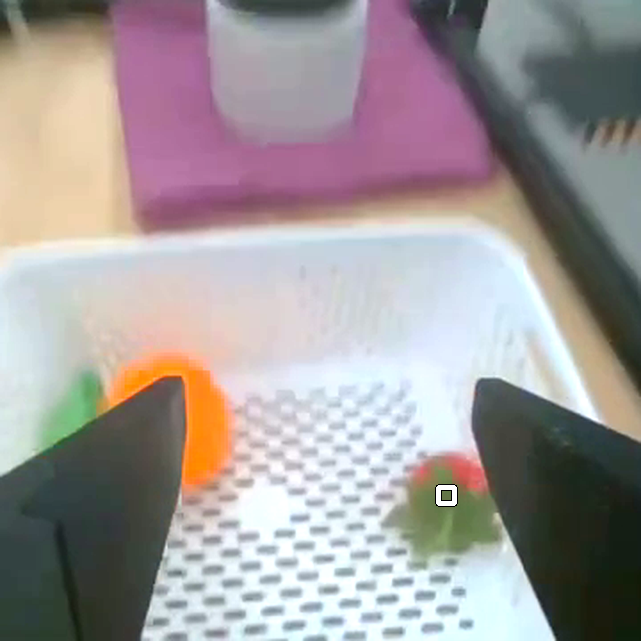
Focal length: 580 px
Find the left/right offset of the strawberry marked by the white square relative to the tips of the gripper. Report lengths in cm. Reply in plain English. 6.1 centimeters to the right, roughly.
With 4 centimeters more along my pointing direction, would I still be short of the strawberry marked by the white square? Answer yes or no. yes
